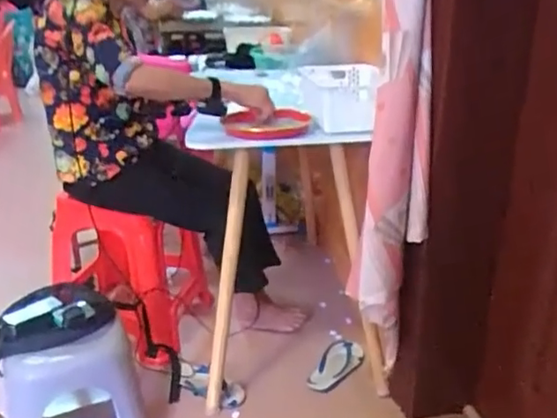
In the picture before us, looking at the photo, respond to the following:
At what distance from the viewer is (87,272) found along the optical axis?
211.7 cm

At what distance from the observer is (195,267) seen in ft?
7.034

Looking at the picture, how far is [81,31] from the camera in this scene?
4.486 ft

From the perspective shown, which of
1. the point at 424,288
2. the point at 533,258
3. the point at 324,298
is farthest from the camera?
the point at 324,298

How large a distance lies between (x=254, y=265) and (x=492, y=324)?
696 millimetres

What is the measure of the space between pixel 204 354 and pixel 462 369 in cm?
76.5

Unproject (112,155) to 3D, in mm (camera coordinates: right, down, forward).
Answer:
(-434, -139, 1544)

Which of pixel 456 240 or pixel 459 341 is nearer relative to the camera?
pixel 456 240

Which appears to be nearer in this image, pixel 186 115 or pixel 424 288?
pixel 424 288

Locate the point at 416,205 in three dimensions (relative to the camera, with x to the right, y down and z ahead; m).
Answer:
(0.298, -0.009, 1.274)

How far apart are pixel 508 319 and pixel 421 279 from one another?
23.2 cm

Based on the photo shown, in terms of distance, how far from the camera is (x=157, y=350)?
1.702 metres

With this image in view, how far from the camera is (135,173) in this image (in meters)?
1.593

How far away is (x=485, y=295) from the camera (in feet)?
4.542

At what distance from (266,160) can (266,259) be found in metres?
0.695

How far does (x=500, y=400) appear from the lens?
4.967ft

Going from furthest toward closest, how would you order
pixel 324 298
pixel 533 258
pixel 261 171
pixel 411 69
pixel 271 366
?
1. pixel 261 171
2. pixel 324 298
3. pixel 271 366
4. pixel 533 258
5. pixel 411 69

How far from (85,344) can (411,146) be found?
84.7 centimetres

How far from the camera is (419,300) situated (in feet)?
4.713

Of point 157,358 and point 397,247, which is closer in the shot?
point 397,247

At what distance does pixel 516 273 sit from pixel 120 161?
1.012 meters

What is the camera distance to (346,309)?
83.26 inches

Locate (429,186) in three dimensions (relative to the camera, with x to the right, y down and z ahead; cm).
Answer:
(32.0, -4.8, 125.0)
